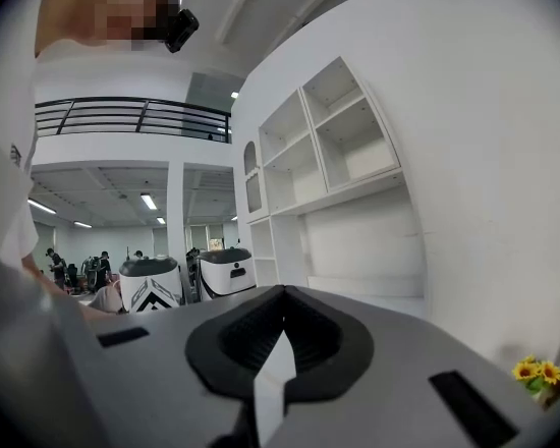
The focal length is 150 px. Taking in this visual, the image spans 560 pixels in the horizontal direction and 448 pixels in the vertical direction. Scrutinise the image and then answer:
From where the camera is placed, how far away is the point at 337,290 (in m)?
0.835

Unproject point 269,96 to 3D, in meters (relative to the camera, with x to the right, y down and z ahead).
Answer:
(-0.127, -1.385, 1.356)

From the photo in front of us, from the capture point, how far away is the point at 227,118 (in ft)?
8.484

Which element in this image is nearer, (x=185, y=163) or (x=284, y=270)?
(x=284, y=270)

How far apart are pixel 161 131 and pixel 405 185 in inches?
127.62

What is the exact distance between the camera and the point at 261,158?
0.928 m

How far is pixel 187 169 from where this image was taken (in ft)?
7.269

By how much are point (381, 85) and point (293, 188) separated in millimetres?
831

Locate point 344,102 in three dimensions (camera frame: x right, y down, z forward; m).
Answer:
(0.376, -0.709, 0.700)

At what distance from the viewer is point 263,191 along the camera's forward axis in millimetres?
921

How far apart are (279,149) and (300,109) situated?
1.043 ft

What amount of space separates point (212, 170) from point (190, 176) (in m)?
0.490

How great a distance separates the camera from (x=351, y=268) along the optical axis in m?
0.803

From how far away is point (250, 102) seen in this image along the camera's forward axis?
5.691 ft

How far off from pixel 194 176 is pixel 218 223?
4319mm

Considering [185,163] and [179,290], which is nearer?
[179,290]

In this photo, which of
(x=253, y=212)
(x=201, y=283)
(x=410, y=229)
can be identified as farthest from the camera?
(x=201, y=283)

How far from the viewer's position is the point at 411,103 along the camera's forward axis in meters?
0.438

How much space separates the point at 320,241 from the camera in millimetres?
984

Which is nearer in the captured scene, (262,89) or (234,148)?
(262,89)

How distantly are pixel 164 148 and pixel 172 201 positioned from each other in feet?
2.711

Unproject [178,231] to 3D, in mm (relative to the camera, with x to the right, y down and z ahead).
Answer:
(-1325, 114, 1817)

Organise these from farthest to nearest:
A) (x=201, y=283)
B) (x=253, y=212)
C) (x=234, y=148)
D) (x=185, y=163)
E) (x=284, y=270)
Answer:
(x=234, y=148) > (x=185, y=163) > (x=201, y=283) > (x=253, y=212) > (x=284, y=270)
